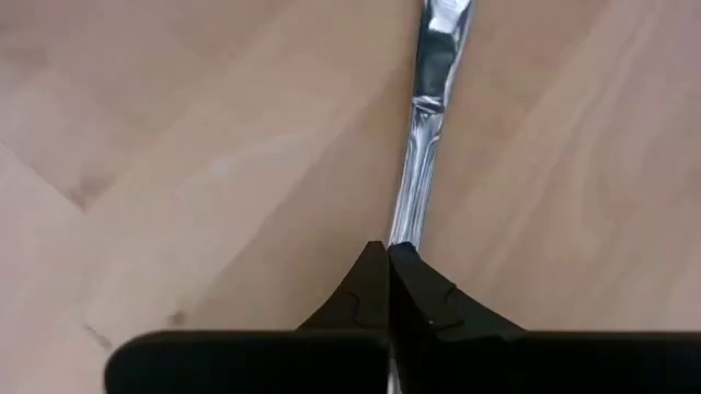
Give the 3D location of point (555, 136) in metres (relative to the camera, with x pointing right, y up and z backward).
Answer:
(0.072, 0.023, -0.126)

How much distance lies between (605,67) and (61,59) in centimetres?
19.5

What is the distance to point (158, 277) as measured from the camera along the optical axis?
0.110 m

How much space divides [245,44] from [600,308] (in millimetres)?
151

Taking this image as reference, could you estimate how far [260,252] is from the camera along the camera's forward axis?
113 mm

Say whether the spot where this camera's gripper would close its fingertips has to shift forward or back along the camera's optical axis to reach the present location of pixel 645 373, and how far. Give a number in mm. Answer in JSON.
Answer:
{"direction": "back", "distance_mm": 74}

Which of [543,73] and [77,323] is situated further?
[543,73]

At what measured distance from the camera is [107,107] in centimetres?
11.9

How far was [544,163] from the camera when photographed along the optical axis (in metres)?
0.124

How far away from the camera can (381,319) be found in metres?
0.063

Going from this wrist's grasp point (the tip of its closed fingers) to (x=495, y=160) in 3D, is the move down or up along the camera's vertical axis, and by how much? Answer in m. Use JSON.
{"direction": "up", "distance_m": 0.033}

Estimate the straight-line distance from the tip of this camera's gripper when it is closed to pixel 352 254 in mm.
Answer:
12

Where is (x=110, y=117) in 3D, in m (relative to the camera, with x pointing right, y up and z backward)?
(-0.082, 0.028, -0.118)

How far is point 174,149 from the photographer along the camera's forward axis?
0.386 feet

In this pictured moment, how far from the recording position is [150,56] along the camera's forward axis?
0.123m

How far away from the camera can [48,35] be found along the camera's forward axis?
122 mm

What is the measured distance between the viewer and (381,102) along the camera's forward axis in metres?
0.125

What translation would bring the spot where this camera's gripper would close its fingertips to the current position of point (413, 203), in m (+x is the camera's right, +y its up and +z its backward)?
(0.010, 0.018, -0.007)

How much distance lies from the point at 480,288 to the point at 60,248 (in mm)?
134

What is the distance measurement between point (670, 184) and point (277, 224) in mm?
139

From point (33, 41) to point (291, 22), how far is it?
8.9 centimetres

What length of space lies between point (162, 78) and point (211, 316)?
82mm

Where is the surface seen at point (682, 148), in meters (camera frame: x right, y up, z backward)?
(0.120, 0.019, -0.128)
